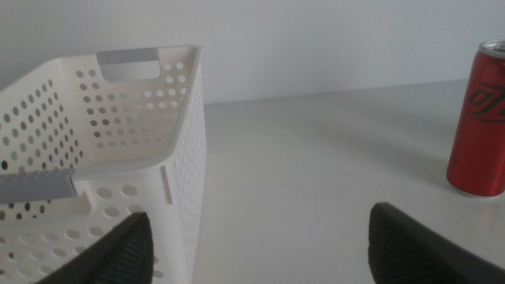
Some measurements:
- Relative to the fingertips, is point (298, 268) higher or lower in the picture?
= lower
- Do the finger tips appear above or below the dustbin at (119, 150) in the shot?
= below
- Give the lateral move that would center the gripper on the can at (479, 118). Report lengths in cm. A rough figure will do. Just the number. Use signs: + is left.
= -21
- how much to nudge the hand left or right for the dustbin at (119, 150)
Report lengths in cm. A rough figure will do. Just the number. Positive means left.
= 19
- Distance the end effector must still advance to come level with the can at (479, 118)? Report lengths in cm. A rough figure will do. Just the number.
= 22
